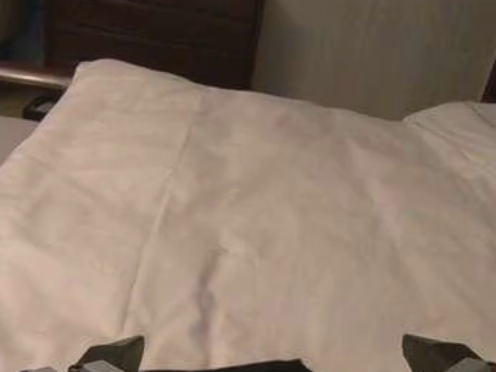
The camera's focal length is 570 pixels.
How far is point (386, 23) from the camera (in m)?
3.53
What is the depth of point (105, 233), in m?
0.78
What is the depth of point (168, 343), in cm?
60.5
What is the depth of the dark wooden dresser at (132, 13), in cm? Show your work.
True span ≈ 112.3 cm
Opposite edges: (46, 3), (259, 30)
Span in pixels = √((259 - 46)² + (30 - 3)²) = 215 px
Distance = focal length × true span / span in pixels = 570 × 112.3 / 215 = 297.7 cm
